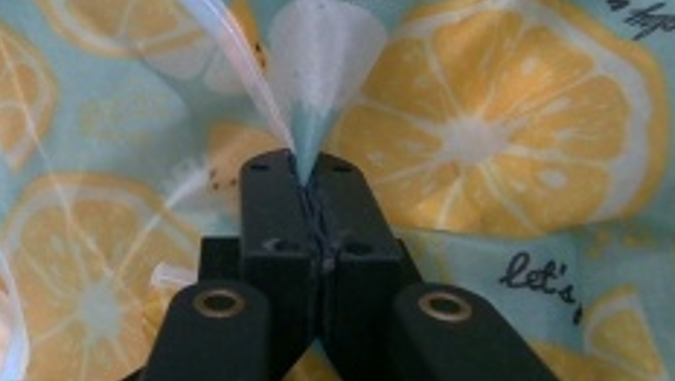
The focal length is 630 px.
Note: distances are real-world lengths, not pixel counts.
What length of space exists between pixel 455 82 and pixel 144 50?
0.061 meters

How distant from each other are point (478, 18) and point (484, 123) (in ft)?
0.065

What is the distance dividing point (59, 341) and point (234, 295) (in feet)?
0.203

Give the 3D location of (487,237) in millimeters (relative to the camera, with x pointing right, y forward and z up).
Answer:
(25, 114, -8)

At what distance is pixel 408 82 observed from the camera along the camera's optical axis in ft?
0.408

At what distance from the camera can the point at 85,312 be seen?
111 mm

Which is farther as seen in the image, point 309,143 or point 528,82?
point 528,82

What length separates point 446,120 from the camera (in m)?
0.125

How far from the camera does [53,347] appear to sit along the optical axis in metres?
0.114

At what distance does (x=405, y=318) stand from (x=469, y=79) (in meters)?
0.069

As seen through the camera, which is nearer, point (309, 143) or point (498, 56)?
point (309, 143)

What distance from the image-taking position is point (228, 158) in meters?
0.117

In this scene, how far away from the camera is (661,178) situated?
10.7cm

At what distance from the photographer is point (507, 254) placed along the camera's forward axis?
0.113 metres

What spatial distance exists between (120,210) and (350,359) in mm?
56

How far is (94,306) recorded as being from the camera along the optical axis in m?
0.111

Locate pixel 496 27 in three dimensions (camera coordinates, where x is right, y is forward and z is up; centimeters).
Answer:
(2.9, 12.3, 3.1)

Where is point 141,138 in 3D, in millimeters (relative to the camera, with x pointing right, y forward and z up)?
(-37, 116, 10)

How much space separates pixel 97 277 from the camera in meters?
0.111

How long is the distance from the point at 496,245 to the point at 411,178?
0.065ft
